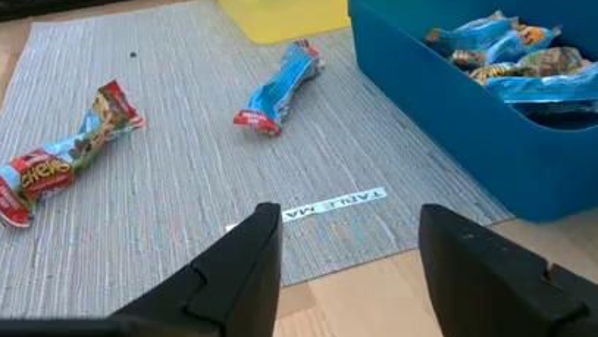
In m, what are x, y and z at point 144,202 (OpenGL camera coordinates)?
(-0.098, -0.021, -0.305)

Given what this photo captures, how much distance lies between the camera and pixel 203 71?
452 millimetres

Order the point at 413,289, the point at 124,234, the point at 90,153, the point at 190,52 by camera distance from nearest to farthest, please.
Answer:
the point at 413,289 → the point at 124,234 → the point at 90,153 → the point at 190,52

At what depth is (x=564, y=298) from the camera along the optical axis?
0.064 meters

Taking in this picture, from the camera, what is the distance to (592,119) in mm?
340

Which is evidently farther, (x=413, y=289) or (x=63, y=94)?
(x=63, y=94)

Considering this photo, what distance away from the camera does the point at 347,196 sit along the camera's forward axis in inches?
11.65

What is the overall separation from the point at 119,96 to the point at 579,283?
0.349 m

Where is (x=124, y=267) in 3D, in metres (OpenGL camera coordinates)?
(-0.095, -0.053, -0.264)

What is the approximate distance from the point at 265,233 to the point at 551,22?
430 mm

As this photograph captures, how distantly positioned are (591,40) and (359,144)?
0.225 meters

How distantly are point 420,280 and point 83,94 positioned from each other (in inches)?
13.43

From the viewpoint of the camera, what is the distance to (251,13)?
1.550 ft

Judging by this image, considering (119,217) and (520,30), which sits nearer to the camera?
(119,217)

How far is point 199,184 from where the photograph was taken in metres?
0.316

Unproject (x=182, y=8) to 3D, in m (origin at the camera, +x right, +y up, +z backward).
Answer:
(-0.149, 0.206, -0.605)

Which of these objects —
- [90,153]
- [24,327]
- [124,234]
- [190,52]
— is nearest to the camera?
[24,327]

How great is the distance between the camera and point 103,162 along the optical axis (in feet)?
1.124

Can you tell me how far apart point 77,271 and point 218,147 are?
0.126 metres

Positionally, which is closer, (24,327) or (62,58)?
(24,327)

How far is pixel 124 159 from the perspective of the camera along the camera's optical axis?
13.55 inches

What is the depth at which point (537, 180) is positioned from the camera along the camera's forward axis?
9.72 inches

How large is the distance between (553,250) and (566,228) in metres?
0.020
